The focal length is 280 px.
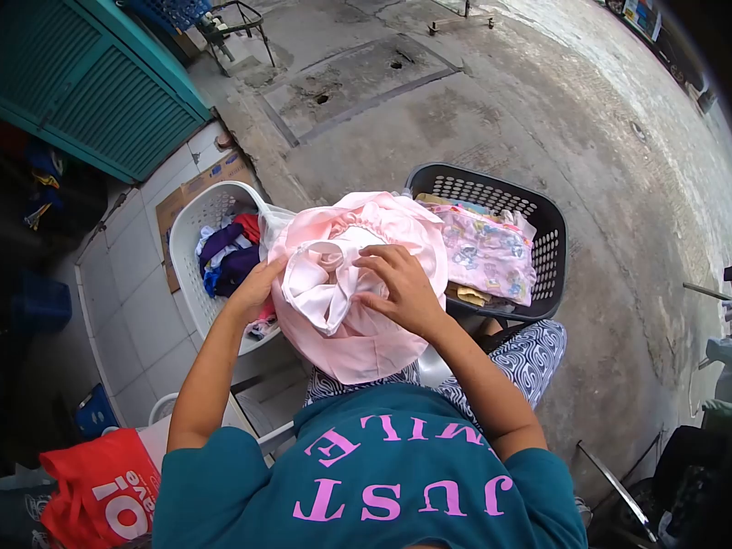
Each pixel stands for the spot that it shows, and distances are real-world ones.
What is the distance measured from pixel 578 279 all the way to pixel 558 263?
553 mm

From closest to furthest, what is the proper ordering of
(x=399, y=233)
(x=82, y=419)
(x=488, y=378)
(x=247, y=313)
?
(x=488, y=378) → (x=247, y=313) → (x=399, y=233) → (x=82, y=419)

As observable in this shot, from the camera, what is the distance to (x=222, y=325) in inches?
13.41

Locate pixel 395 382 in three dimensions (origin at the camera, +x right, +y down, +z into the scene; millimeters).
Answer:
(52, 180, 449)

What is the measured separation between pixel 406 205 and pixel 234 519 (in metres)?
0.601

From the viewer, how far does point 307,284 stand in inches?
15.55

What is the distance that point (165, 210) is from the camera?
1129 millimetres

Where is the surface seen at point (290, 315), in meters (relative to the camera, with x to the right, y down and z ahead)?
(-0.112, 0.062, 0.408)

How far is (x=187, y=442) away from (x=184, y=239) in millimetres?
624

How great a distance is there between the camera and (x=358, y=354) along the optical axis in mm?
425

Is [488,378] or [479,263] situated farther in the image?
[479,263]

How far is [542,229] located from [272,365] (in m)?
0.933

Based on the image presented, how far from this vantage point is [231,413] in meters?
0.472

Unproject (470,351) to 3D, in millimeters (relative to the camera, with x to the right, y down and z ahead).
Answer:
(135, 95, 332)

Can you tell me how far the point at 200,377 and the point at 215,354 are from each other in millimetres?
39

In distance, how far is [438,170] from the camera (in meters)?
0.668

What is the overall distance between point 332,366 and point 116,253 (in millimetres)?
1527

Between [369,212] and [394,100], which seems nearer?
[369,212]

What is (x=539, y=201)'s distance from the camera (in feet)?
2.086

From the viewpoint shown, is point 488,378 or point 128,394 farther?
point 128,394

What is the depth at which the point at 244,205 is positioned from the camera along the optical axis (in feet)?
2.569

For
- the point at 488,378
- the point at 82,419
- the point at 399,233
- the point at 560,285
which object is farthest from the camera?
the point at 82,419

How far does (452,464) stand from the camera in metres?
0.228
